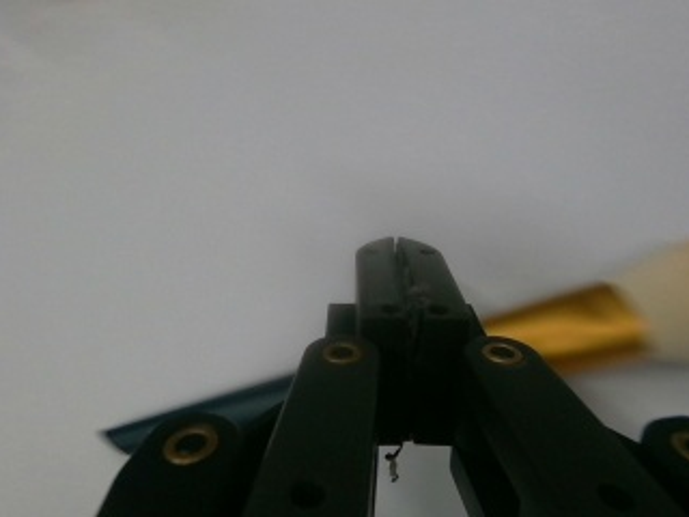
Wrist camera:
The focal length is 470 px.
Depth of the point at (308, 24) from the viewer? Reply in plain English.
22.1 centimeters, roughly.

Between the point at (659, 210) and the point at (235, 130), what's closest to the camera? Reply in plain English.
The point at (659, 210) is closest.

What depth does the camera see the point at (44, 44) at? Reply in plain English.
The depth is 26.1 centimeters.

What distance separates the point at (11, 138) from the camera? Reply in plain English.
It's roughly 22.0 centimeters from the lens.

Verify: the point at (265, 33) has smaller depth from the camera than the point at (685, 319). (yes/no)
No

Please estimate how far the point at (44, 44) lies from the point at (265, 33). Reply in plain English.
It comes to 13.6 centimeters.

